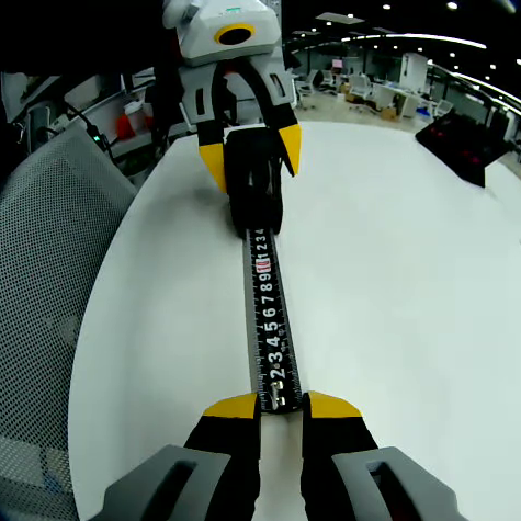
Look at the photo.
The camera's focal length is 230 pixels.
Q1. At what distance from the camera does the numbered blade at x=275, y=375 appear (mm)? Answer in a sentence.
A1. The range from the camera to the numbered blade at x=275, y=375 is 123 millimeters.

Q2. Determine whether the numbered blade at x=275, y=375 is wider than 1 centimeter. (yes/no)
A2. Yes

